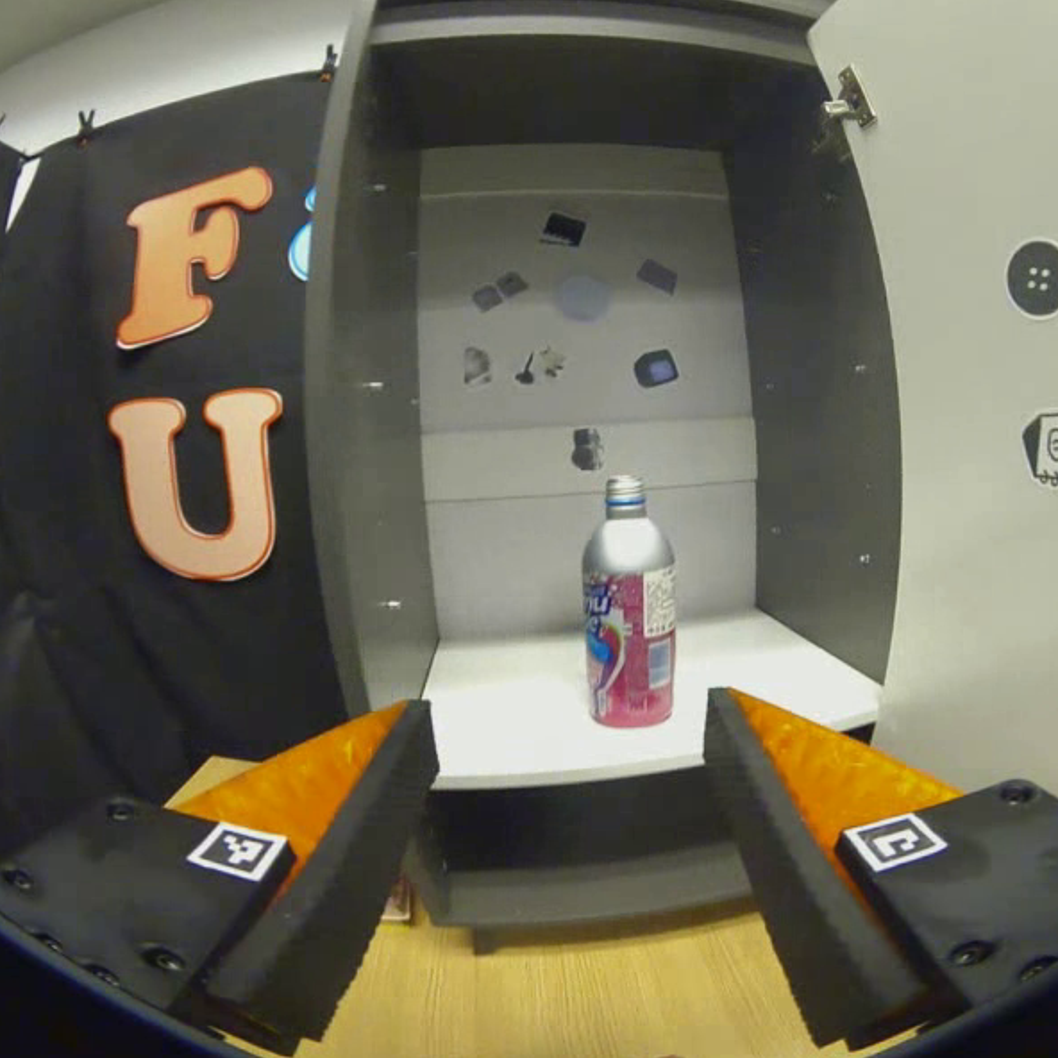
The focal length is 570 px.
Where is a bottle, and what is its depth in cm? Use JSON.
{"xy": [629, 553], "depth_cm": 36.3}
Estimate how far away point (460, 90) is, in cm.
40.6
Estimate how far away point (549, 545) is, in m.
0.596
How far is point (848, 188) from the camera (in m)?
0.361
